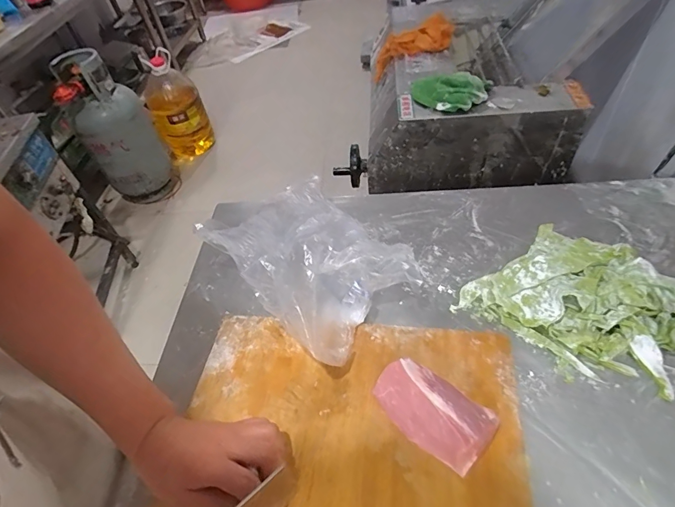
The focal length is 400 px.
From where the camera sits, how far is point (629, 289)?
50.7 centimetres

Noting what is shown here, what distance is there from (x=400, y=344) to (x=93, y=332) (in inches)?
13.44

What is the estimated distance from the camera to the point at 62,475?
42.2 centimetres

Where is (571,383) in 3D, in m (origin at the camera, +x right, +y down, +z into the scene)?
(0.274, 0.152, 0.467)

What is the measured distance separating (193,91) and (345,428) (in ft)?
7.499

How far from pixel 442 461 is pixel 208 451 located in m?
0.231

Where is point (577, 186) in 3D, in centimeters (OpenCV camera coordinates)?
(42.3, -11.8, 70.4)

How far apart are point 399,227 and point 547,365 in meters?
0.297

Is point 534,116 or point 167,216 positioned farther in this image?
point 167,216

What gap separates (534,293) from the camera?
531 mm

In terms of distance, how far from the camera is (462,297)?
55.8cm

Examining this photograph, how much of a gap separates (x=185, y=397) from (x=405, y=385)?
278 mm

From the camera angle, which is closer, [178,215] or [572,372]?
[572,372]

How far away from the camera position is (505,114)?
75.6cm

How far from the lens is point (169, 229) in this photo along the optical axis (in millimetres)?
2140

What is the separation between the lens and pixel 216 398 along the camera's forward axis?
1.574 ft

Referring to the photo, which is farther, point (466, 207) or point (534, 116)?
point (534, 116)

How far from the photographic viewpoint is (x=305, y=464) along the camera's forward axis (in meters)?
0.418

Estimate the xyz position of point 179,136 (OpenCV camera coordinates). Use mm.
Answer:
(-918, -682, 2314)

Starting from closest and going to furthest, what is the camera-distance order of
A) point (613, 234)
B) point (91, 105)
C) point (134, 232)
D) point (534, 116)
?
point (613, 234) < point (534, 116) < point (91, 105) < point (134, 232)

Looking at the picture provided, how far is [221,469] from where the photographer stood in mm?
363

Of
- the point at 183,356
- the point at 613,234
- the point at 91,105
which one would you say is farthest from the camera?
the point at 91,105

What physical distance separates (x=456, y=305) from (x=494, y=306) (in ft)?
0.163
